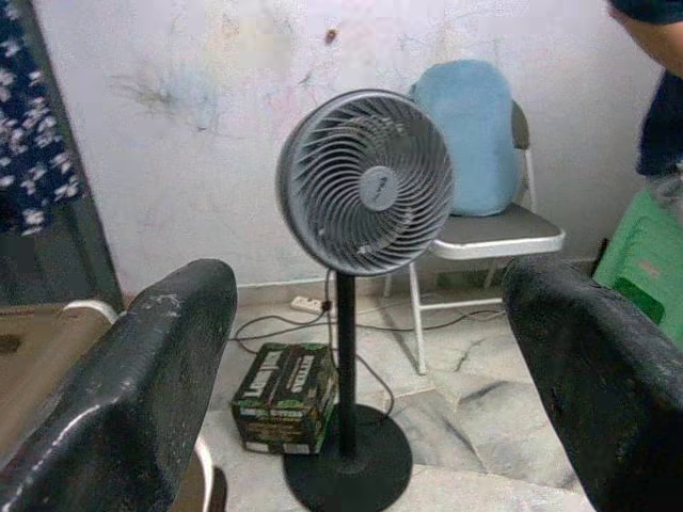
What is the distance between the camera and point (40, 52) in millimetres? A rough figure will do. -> About 1063 millimetres.
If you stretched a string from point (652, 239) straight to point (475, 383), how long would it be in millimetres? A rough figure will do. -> About 535 millimetres.
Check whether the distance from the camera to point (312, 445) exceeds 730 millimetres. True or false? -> True.
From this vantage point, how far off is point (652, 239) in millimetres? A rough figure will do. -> About 935 millimetres.
